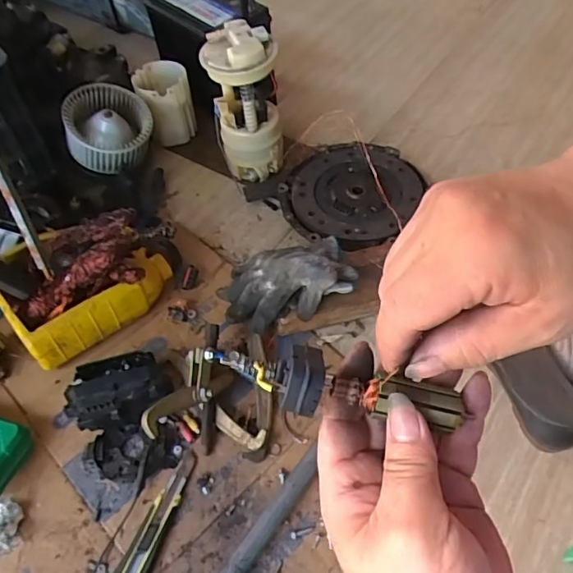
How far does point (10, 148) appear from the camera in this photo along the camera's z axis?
831mm

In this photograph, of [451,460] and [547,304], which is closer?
[547,304]

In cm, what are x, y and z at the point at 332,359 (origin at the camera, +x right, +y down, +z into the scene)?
(6.6, 10.4, 74.7)

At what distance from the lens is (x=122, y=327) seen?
31.30 inches

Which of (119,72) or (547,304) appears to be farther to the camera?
(119,72)

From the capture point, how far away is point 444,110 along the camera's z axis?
104.5cm

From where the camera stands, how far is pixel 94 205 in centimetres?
96.7

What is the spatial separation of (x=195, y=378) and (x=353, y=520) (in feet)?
1.521

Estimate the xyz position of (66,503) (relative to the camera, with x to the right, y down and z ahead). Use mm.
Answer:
(-274, 270, 655)

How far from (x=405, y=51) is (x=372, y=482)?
3.835 feet

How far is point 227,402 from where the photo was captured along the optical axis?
0.718 metres

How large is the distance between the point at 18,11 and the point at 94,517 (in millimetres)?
1039

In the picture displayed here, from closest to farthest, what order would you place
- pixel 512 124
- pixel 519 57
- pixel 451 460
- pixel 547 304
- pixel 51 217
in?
pixel 547 304 → pixel 451 460 → pixel 51 217 → pixel 512 124 → pixel 519 57

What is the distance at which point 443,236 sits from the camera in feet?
0.691

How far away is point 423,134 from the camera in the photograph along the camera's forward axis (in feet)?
3.340

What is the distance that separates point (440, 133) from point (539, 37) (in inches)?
15.29

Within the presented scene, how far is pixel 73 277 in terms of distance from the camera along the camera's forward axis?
2.329ft

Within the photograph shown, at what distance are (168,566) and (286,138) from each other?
0.767m

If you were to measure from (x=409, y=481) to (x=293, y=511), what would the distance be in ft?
1.433

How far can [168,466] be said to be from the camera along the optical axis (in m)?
0.668

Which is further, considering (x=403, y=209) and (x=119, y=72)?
(x=119, y=72)

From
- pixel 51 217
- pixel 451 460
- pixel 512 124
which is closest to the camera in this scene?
pixel 451 460

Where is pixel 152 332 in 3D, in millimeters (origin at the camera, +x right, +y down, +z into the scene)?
(-202, 70, 794)
